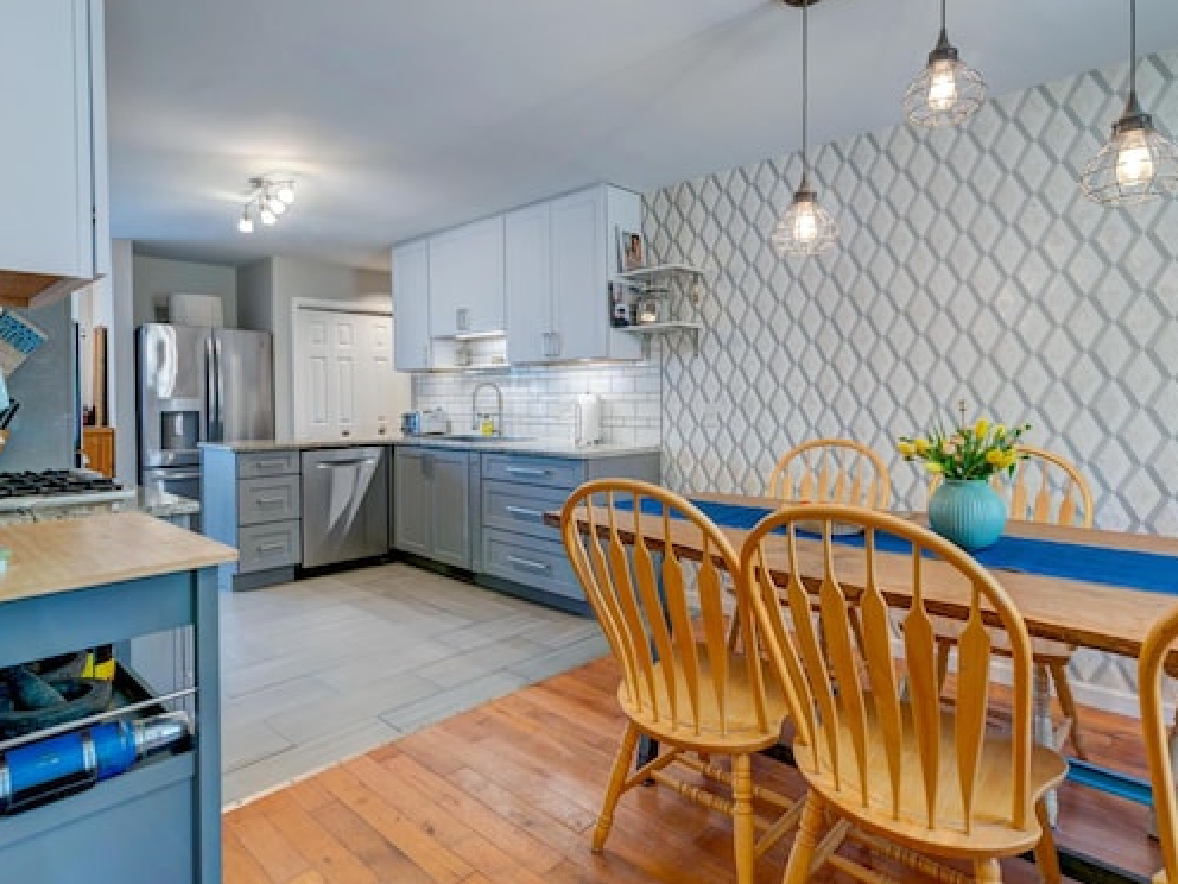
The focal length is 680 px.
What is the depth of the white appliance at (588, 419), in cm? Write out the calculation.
Edge pixels: (588, 392), (588, 446)
Actual size ~ 33.4 cm
Size in pixels = 446 - 392 = 54 px
Depth = focal length * actual size / size in pixels = 680 * 33.4 / 54 = 420.6 cm
